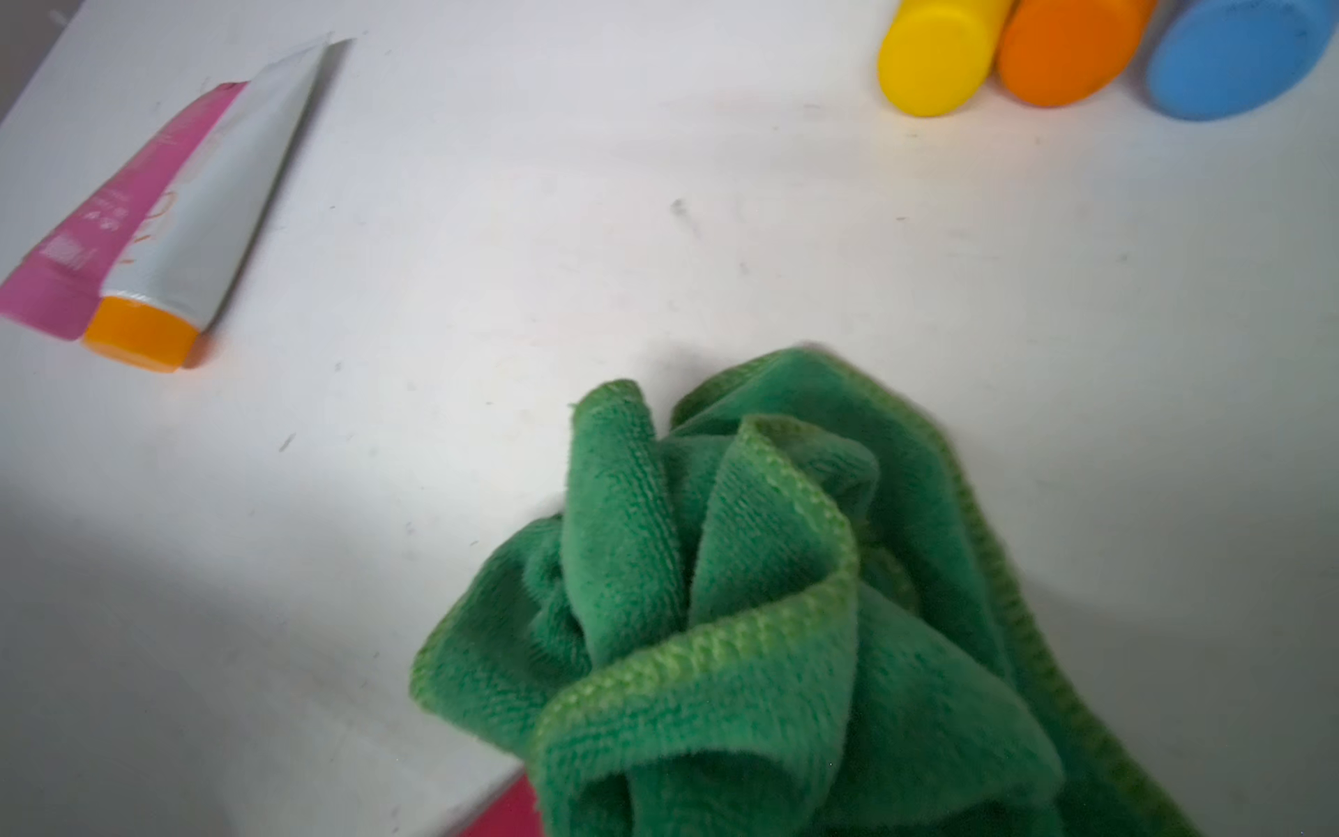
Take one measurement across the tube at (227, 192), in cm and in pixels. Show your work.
True size ≈ 14.0 cm
Endpoints: (119, 360), (326, 40)
Size in pixels = √((326 − 119)² + (360 − 40)²) = 381 px
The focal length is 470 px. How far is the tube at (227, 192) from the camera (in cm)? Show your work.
Distance from the camera = focal length × true size / size in pixels = 470 × 14.0 / 381 = 17.3 cm
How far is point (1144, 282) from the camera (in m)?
0.094
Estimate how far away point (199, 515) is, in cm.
15.5
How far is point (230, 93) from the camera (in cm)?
20.3
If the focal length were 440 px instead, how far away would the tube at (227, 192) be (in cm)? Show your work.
Distance from the camera = focal length × true size / size in pixels = 440 × 14.0 / 381 = 16.2 cm
